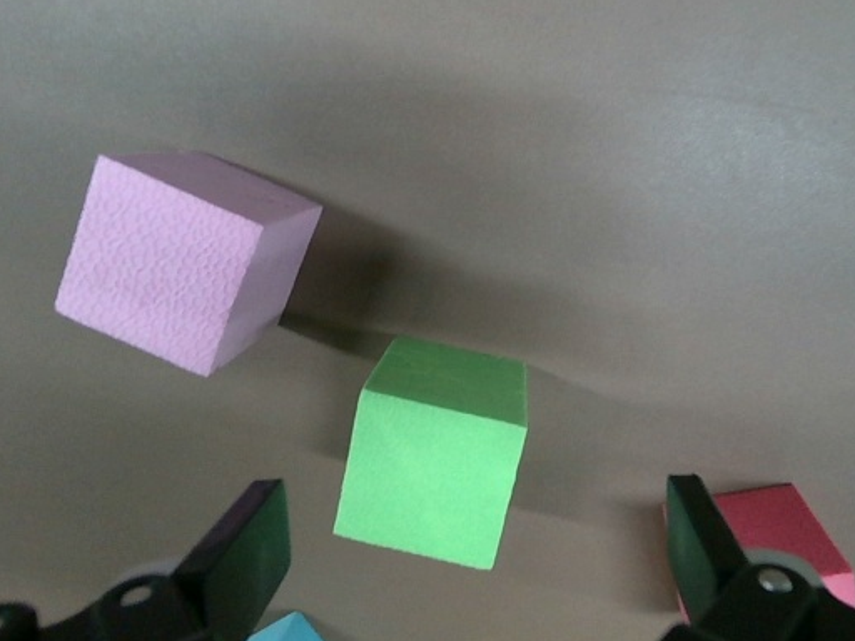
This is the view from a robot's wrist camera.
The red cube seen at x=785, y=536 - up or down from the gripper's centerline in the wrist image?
Head down to aim at the red cube seen at x=785, y=536.
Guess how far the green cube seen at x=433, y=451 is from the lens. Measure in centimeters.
The depth is 23.2 cm.
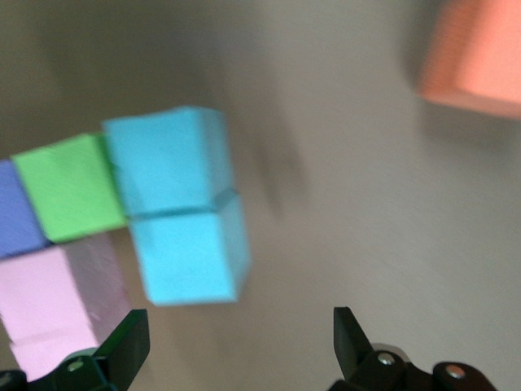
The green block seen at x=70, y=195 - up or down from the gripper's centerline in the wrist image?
Head up to aim at the green block seen at x=70, y=195.
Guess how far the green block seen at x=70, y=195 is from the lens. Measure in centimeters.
The depth is 20.3 cm.
